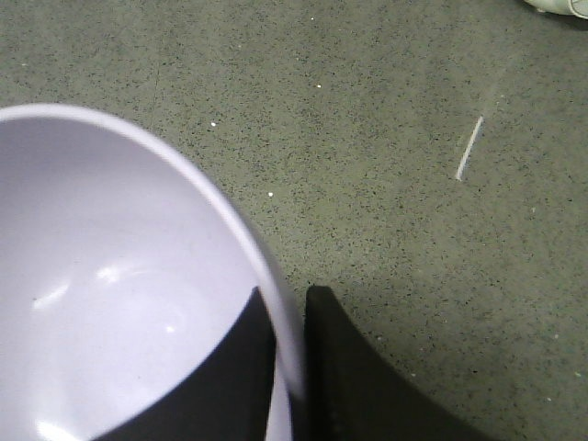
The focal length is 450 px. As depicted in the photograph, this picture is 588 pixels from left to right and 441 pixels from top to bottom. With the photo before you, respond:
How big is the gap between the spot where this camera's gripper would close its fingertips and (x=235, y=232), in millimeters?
31

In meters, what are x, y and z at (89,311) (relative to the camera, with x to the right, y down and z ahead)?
(-0.073, 0.038, 0.163)

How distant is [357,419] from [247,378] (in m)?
0.020

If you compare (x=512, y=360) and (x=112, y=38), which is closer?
(x=512, y=360)

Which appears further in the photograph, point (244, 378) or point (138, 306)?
point (138, 306)

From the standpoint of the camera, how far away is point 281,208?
41.0cm

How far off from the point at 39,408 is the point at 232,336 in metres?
0.109

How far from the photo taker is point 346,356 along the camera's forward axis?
0.083 metres

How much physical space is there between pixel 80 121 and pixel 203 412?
0.095 meters

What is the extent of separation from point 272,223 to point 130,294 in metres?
0.243

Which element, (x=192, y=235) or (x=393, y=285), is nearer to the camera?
(x=192, y=235)

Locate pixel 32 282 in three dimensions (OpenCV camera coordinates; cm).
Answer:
(-9.2, 2.7, 16.2)

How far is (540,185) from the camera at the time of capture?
1.363 feet

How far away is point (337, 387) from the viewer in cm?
7.3

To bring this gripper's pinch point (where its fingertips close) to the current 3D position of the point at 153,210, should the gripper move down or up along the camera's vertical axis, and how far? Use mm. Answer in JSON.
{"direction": "up", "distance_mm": 28}

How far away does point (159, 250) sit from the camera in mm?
159

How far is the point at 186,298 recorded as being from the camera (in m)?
0.155

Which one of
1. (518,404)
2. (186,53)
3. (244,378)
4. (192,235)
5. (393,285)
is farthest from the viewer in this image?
(186,53)

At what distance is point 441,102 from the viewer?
47.3cm

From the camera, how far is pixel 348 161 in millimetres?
437

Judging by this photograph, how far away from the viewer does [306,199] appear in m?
0.414

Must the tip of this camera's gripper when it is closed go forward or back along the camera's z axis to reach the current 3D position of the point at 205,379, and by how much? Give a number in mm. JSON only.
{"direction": "back", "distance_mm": 46}

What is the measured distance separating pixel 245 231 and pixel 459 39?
50.2 centimetres

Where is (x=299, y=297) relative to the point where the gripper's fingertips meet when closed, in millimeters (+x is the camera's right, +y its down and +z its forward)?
(4, 44, 249)

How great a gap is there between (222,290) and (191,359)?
0.026 metres

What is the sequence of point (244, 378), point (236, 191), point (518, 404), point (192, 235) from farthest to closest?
point (236, 191) → point (518, 404) → point (192, 235) → point (244, 378)

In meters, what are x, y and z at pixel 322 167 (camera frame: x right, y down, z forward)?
(0.027, -0.036, 0.433)
